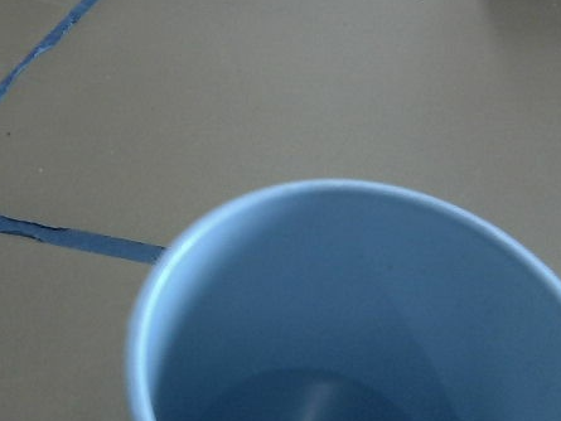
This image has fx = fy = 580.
Depth ordering question: the spot at (x=468, y=92) in front of the spot at (x=209, y=235) relative to the camera? (yes/no) Answer: No
Depth ordering question: the spot at (x=129, y=192) in front of the spot at (x=359, y=383) relative to the camera? (yes/no) Answer: No
Depth ordering question: the spot at (x=168, y=3) in front of the spot at (x=528, y=165) relative to the camera? (yes/no) Answer: No
Kindly provide the distance between the spot at (x=129, y=192) and the spot at (x=468, y=92). (Unit: inches) A rough figure will do. Number only. Answer: 9
How far is the spot at (x=168, y=3) from the spot at (x=194, y=93) (inches)? A rough figure will do. Number only. Answer: 5
How far away does the spot at (x=194, y=93) sit from the point where this was shot (inches)? A rough figure will do. Number only. Answer: 13
